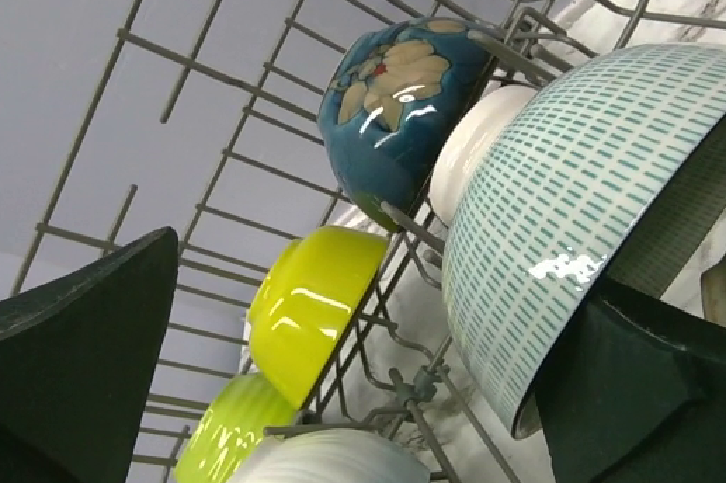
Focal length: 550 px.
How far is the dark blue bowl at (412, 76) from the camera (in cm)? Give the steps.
Actual size ~ 10.1 cm
Edge pixels: (345, 192), (443, 18)
Apparent size = sqrt((443 - 345)**2 + (192 - 18)**2) = 200 px
Distance from the camera = focal length * actual size / apparent size = 550 * 10.1 / 200 = 27.8 cm
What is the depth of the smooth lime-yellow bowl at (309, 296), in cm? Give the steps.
Actual size ~ 9.3 cm
Edge pixels: (265, 374), (346, 230)
Apparent size = sqrt((346 - 265)**2 + (374 - 230)**2) = 165 px
Distance from the camera = focal length * actual size / apparent size = 550 * 9.3 / 165 = 31.0 cm
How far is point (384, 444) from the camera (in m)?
0.234
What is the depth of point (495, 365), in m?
0.121
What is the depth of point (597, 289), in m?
0.099
